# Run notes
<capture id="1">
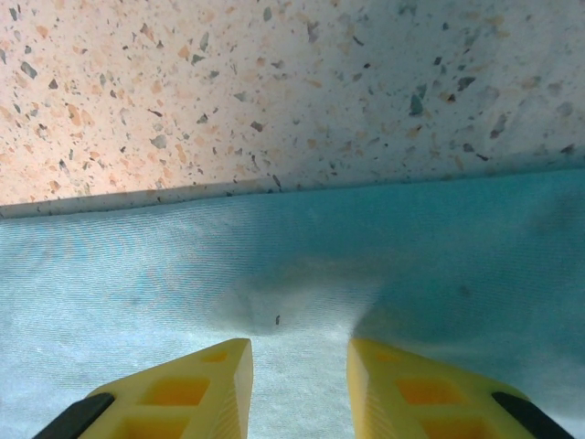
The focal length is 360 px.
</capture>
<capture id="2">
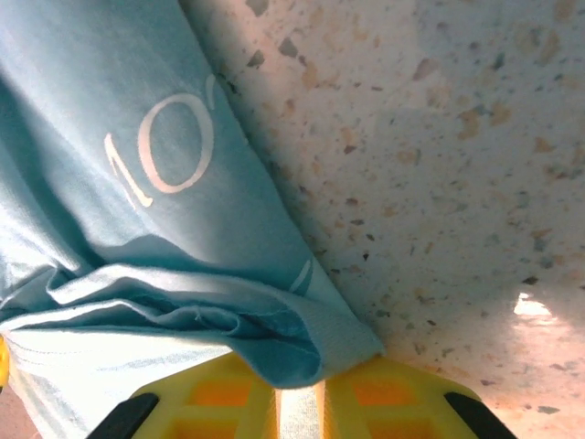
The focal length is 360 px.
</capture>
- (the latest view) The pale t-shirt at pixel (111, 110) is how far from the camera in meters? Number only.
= 0.072
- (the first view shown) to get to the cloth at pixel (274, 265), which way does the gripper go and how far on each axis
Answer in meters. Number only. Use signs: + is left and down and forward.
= 0.006, -0.022, 0.009
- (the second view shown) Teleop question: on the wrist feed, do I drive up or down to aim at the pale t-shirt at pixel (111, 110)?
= up
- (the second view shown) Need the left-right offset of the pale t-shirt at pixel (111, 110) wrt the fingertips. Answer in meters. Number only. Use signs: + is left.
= 0.039
